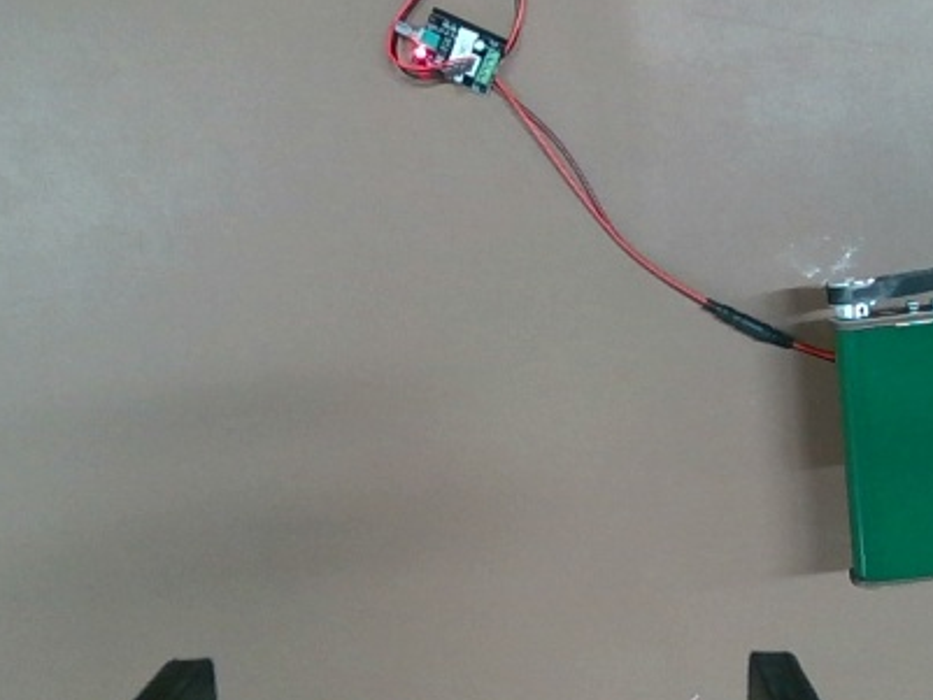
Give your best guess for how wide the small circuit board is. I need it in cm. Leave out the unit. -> 3.4
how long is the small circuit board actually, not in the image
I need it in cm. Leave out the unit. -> 5.1
